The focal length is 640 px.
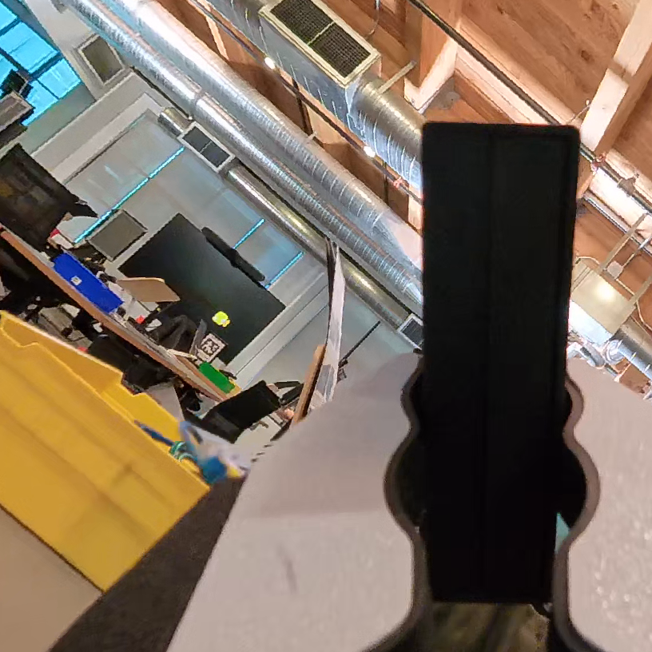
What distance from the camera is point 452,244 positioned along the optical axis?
0.331 ft

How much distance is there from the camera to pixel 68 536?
1.666 feet

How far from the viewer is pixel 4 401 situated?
1.757 feet

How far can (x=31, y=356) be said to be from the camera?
0.538 m

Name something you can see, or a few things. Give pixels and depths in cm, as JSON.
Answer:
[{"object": "flat black switch", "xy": [497, 272], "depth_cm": 10.0}]

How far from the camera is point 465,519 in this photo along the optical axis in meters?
0.110

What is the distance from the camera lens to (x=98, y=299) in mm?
3743

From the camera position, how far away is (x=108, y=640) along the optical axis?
0.245 ft
